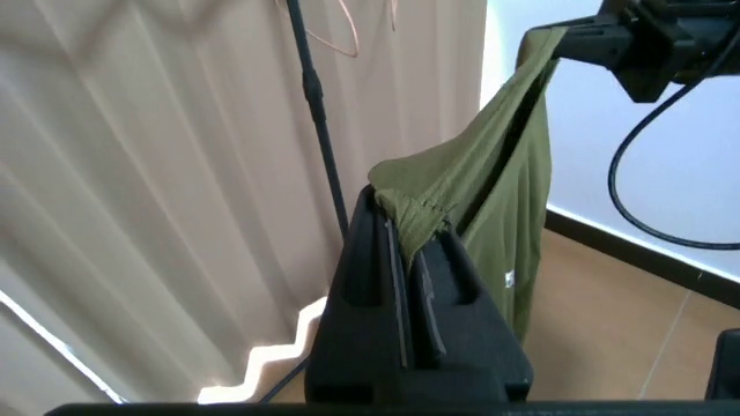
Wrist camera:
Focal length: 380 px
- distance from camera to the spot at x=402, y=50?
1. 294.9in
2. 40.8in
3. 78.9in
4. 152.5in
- 2.
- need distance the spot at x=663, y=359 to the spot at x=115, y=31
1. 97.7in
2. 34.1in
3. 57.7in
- 3.
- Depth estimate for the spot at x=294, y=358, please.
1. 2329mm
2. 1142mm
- 2.
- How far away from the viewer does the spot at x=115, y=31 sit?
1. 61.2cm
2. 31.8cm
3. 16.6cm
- 1.
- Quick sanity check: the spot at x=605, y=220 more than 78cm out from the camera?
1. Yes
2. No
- 1.
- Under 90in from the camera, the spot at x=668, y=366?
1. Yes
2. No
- 1.
